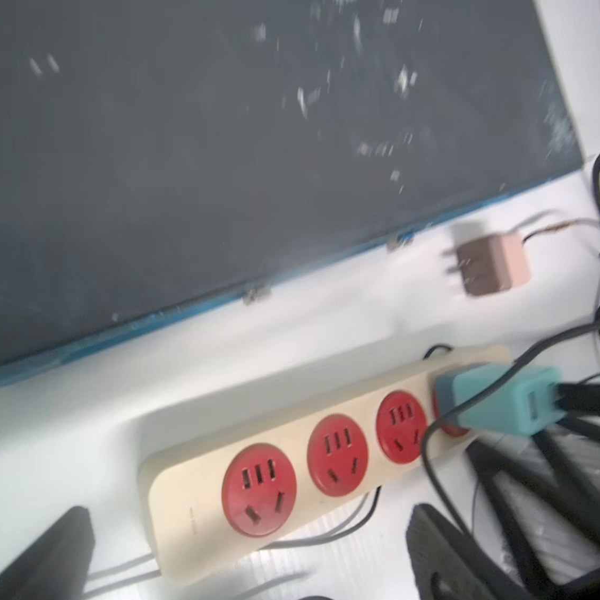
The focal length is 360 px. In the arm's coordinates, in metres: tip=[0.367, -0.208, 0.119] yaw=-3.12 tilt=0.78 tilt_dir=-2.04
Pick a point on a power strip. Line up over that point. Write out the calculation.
Power strip: pixel (176, 497)
Going straight down, the gripper lands at: (186, 473)
Offset right in the picture ~ -0.003 m
Offset up in the picture ~ -0.009 m
Picture right, in the arm's axes = (cos(yaw), sin(yaw)) = (cos(-3.12), sin(-3.12)) = (-1.000, -0.022)
Picture up, in the arm's axes = (-sin(yaw), cos(yaw)) = (0.022, -1.000)
Move = offset right * picture right + offset up * picture up = -0.003 * (-1.000, -0.022) + (-0.009) * (0.022, -1.000) = (0.003, 0.009) m
Target = tip + move = (0.367, -0.208) + (0.003, 0.009) = (0.370, -0.199) m
Length of the move = sqrt(0.003**2 + 0.009**2) = 0.009 m
Lined up before moving (within 0.02 m)? 0.009 < 0.02, so yes
